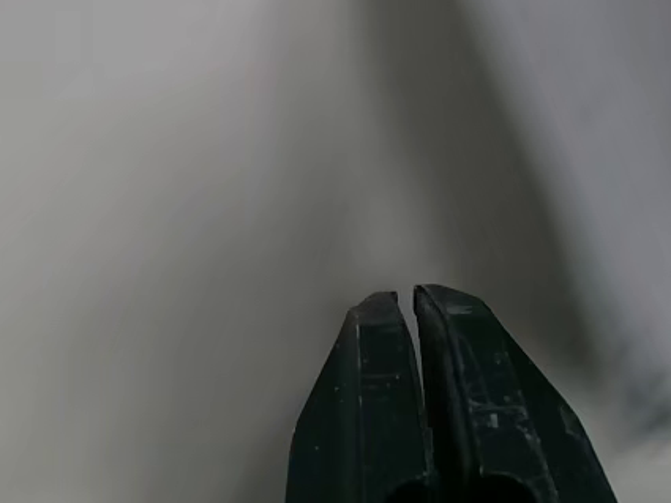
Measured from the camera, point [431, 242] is 0.120 m away.
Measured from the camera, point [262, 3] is 0.150 m away.
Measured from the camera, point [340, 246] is 0.127 m away.
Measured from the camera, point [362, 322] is 0.083 m away.
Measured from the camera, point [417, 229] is 0.122 m away.
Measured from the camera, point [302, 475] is 0.063 m away.
